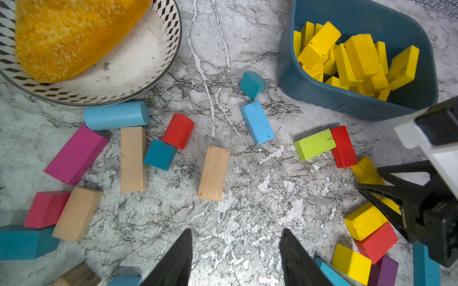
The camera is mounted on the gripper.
Ignoring sideways offset, the small yellow cube at (x=352, y=262) is ahead of the fingertips along the gripper's pointing direction by 2 inches.
The blue bin at (x=322, y=99) lies ahead of the gripper tips, along the gripper axis, by 7 inches.
The yellow building blocks at (x=356, y=56) lies ahead of the gripper tips, along the gripper axis, by 8 inches.
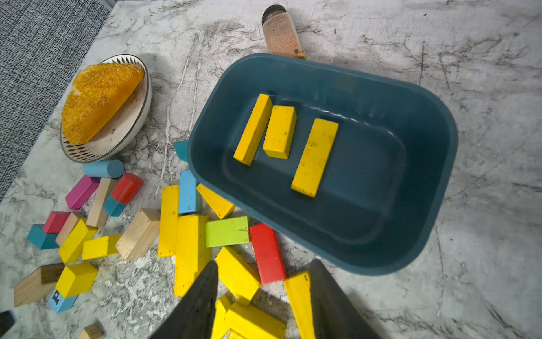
Ignoring sideways offset, the dark teal bin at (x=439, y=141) is ahead of the fingertips along the gripper's pointing direction by 4 inches.
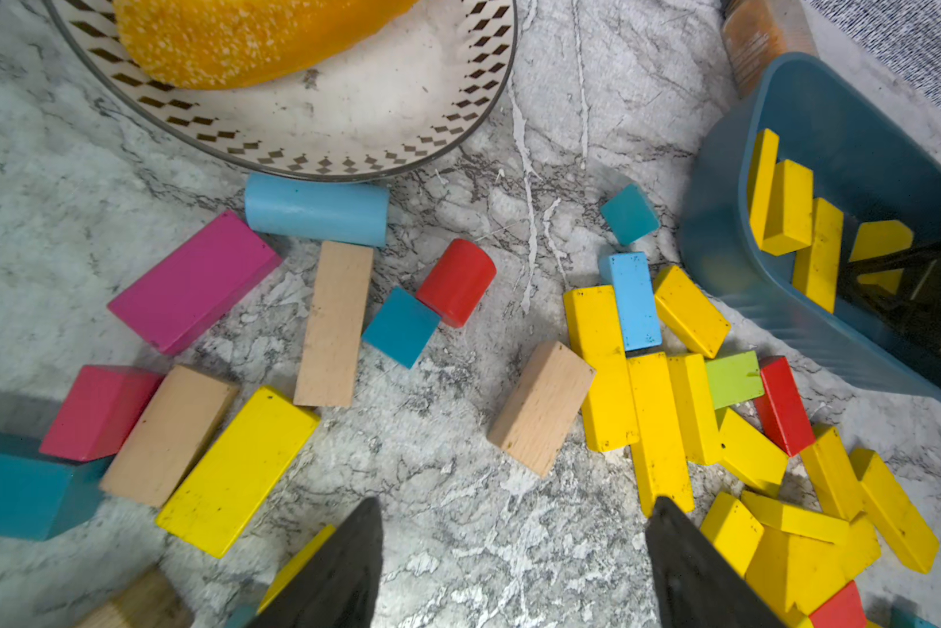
Ignoring sideways offset, the lone yellow bar is ahead of the fingertips along the gripper's pointing direction by 2 inches.
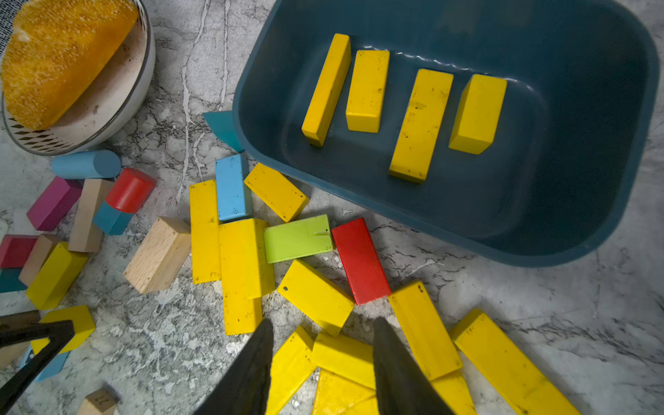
Ignoring sideways offset, the blue tub at (x=592, y=172) is ahead of the fingertips along the gripper's pointing direction by 3 inches.
